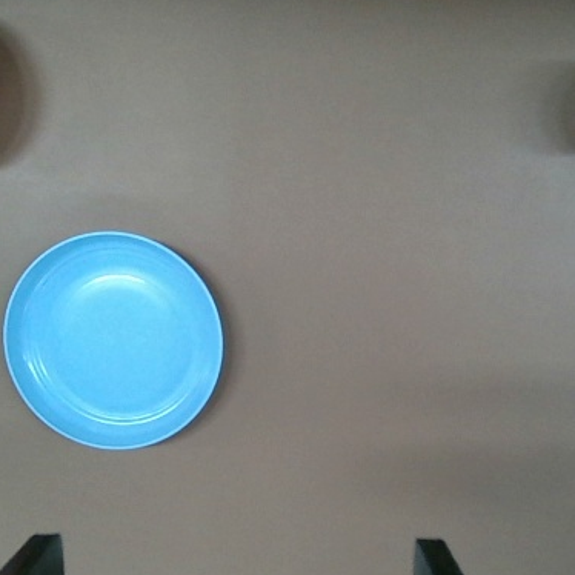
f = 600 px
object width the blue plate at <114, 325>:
20 centimetres
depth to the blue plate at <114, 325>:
55 centimetres
